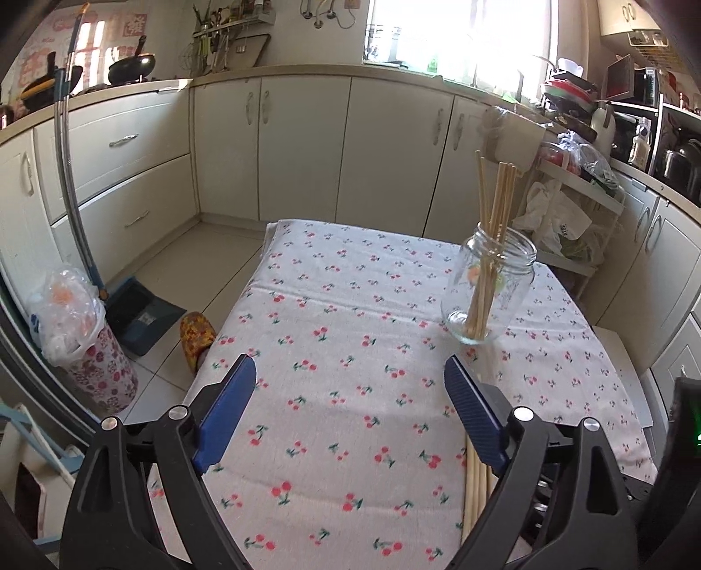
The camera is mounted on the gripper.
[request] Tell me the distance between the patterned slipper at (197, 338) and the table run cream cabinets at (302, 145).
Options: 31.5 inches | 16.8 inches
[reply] 31.5 inches
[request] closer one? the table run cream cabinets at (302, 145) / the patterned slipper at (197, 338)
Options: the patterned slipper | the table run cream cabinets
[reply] the patterned slipper
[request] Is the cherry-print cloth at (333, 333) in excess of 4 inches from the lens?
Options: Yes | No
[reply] Yes
